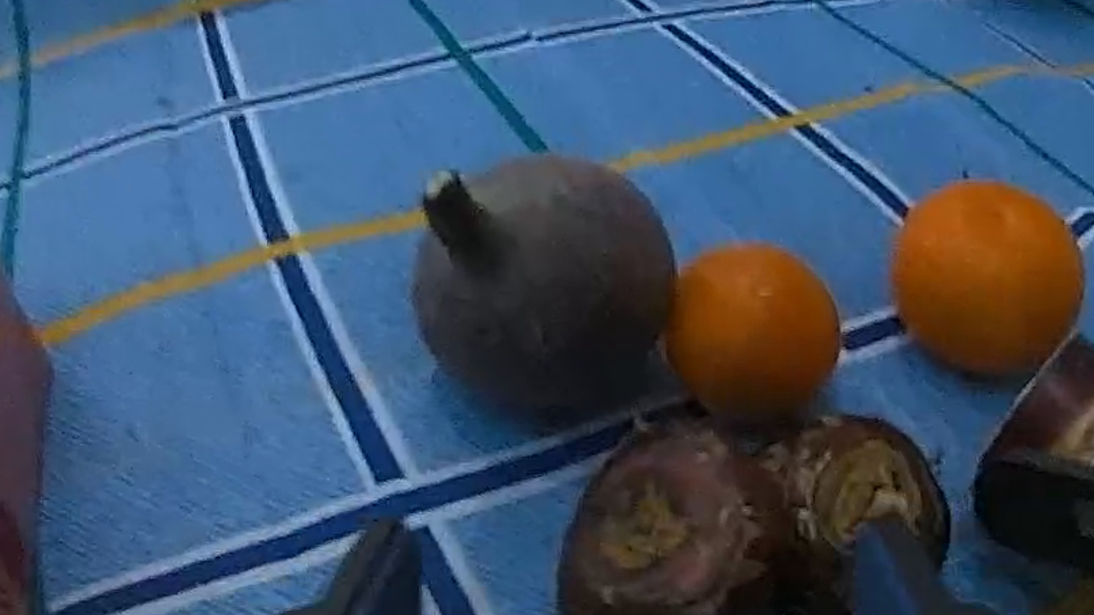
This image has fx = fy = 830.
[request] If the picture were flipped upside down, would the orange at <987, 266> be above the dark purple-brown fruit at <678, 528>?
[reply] no
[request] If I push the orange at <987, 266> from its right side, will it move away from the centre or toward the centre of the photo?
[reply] toward the centre
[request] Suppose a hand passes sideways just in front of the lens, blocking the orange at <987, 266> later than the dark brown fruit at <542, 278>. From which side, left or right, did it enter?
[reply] left
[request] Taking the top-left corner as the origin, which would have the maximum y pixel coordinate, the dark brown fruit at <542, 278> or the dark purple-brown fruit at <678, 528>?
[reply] the dark purple-brown fruit
